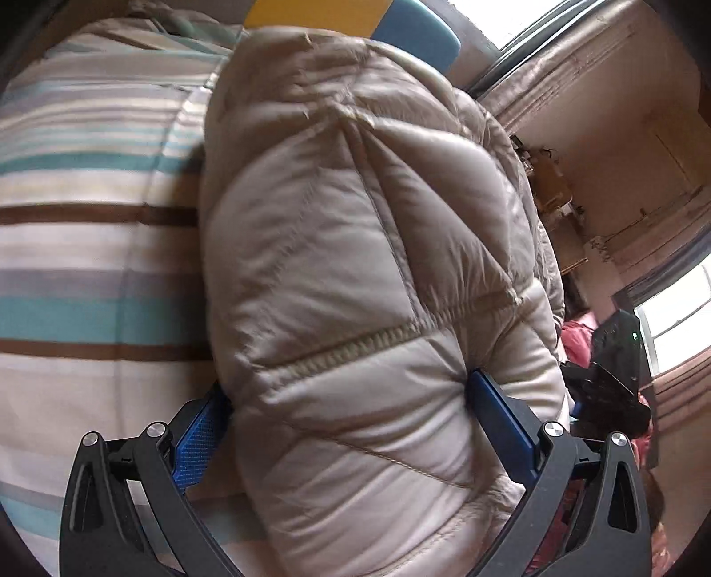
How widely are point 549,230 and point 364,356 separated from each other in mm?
2006

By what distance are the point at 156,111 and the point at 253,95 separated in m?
0.166

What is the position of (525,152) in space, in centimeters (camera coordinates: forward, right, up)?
(143.5, 114.8, 99.2)

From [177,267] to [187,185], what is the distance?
0.063 meters

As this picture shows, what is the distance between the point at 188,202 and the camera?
14.2 centimetres

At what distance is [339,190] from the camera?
0.083m

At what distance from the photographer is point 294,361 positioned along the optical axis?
0.254 feet

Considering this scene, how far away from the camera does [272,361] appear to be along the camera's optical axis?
77 millimetres

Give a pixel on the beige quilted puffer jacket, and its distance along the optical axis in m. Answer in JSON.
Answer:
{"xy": [365, 275], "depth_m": 0.082}

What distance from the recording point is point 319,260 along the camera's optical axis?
80 millimetres

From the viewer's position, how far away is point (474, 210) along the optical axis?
3.78 inches

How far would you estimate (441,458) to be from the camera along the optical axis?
0.279 feet

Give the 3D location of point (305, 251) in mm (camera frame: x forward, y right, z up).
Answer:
(81, -15, 13)

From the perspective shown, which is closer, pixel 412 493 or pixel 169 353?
pixel 412 493

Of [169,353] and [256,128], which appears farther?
[169,353]

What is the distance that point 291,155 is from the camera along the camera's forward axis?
0.082 m

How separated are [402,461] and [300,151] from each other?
0.110 metres
